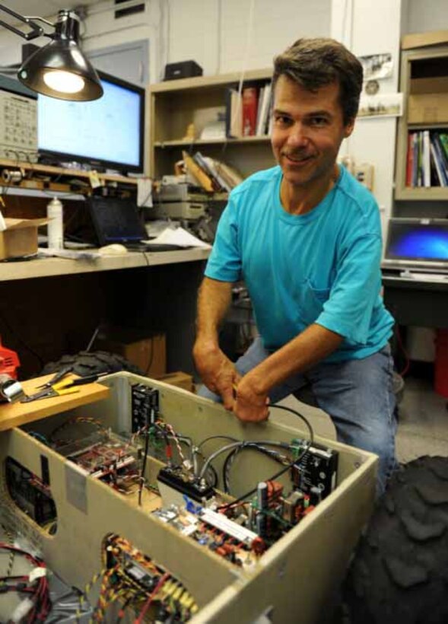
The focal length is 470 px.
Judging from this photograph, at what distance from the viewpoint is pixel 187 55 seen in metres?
3.85

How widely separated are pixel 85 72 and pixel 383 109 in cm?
204

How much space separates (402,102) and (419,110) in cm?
11

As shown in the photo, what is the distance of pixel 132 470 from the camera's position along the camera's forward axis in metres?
1.09

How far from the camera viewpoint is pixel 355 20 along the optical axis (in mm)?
2746

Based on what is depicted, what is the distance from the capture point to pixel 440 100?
270 centimetres

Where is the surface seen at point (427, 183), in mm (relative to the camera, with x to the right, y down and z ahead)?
(1204, -762, 2787)

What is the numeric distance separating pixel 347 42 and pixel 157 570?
2.99m

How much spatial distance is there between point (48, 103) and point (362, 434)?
179 centimetres

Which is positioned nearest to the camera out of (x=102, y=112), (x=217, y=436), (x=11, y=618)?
(x=11, y=618)

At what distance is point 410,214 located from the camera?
3.12 m

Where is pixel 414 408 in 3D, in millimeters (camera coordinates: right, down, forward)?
(1036, 524, 2570)

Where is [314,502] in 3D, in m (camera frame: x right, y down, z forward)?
(0.16, 0.34, 0.85)

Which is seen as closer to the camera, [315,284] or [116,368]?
[315,284]

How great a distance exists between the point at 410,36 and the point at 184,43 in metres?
1.94

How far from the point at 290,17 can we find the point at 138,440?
3374 mm

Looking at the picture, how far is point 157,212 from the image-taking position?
273 cm

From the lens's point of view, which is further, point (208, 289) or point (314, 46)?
point (208, 289)

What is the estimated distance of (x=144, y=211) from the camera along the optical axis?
2.72m

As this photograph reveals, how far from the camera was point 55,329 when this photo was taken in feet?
8.17

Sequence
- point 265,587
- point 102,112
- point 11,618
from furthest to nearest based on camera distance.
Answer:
point 102,112 > point 11,618 > point 265,587

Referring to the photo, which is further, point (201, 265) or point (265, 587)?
point (201, 265)

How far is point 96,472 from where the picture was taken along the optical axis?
102cm
